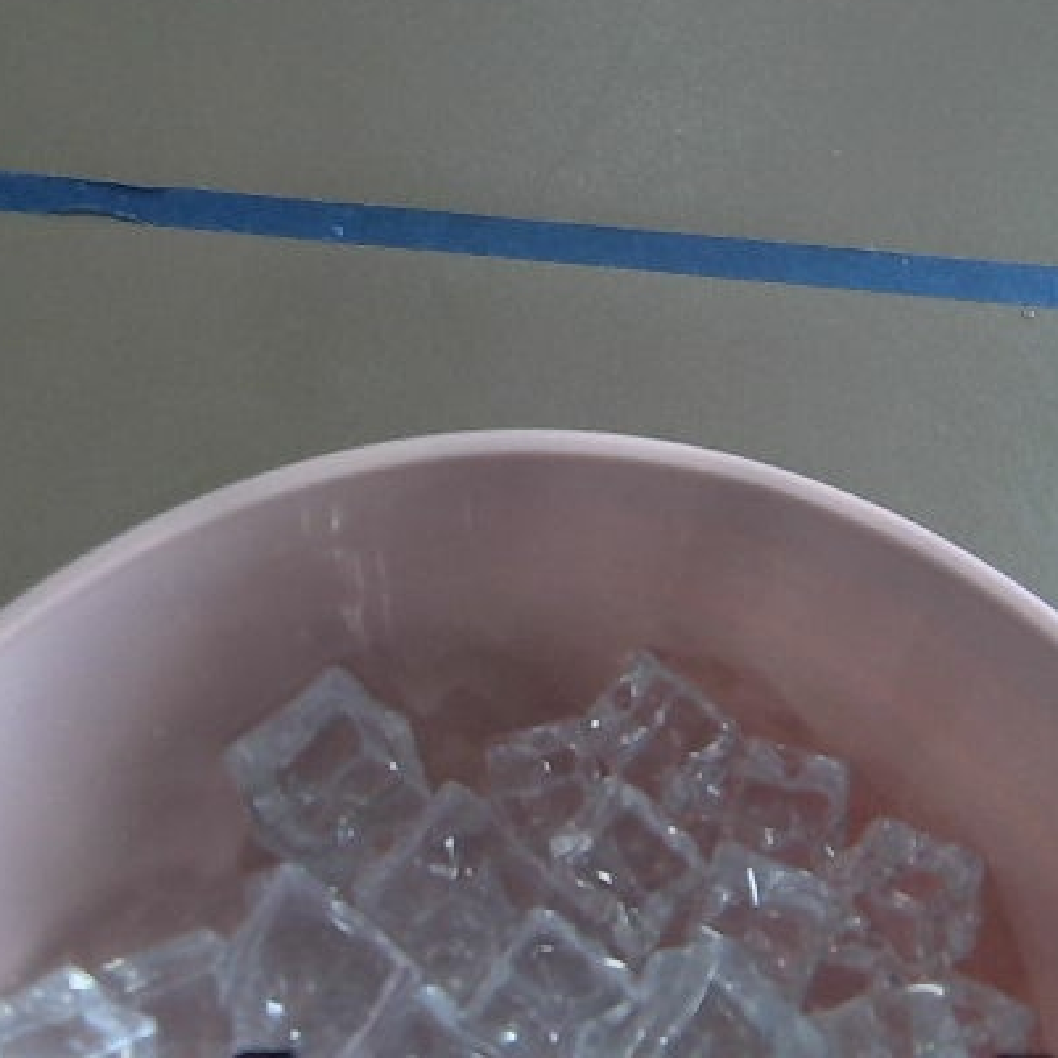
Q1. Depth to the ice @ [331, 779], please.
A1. From the viewpoint of this photo, the ice @ [331, 779] is 197 mm away.

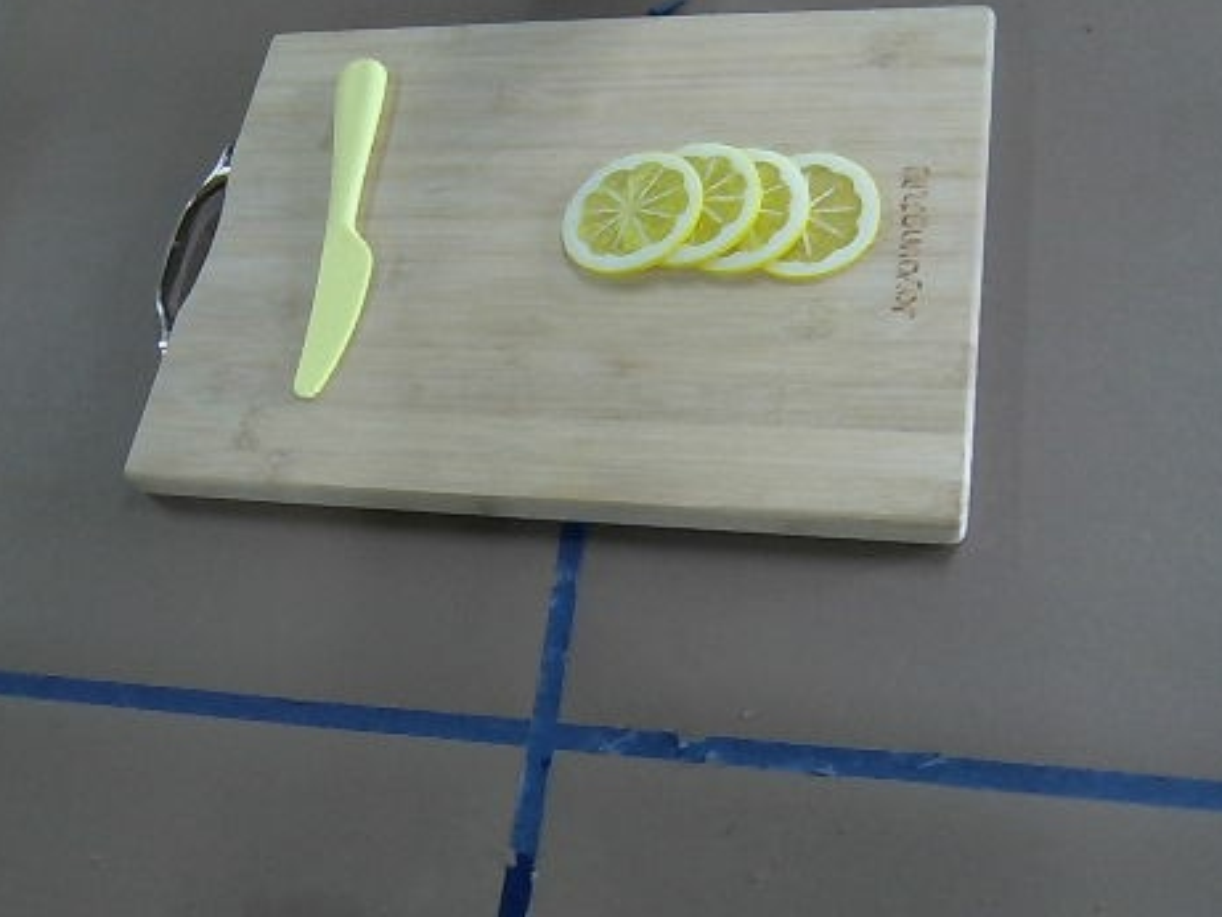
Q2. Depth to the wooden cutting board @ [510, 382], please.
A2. From the viewpoint of this photo, the wooden cutting board @ [510, 382] is 479 mm away.

